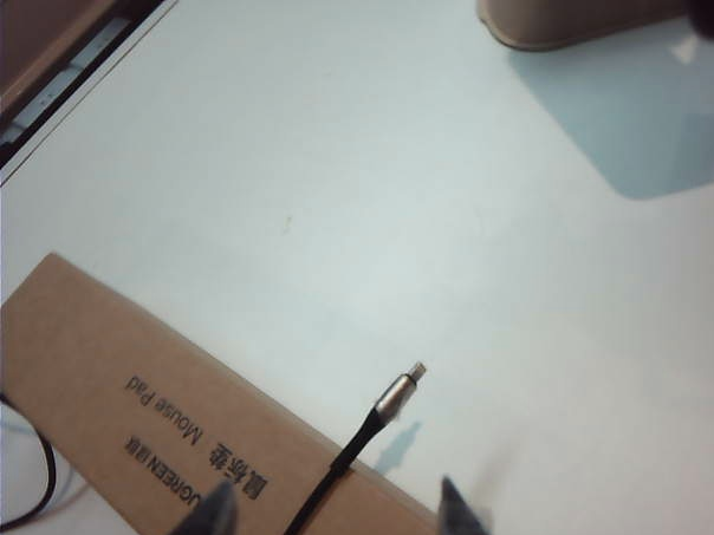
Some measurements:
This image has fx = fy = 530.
Measured against the claw, the cardboard box located at [179, 437] lies left.
The fingertips would draw even with the cardboard box located at [179, 437] after a forward move of 3.9 inches.
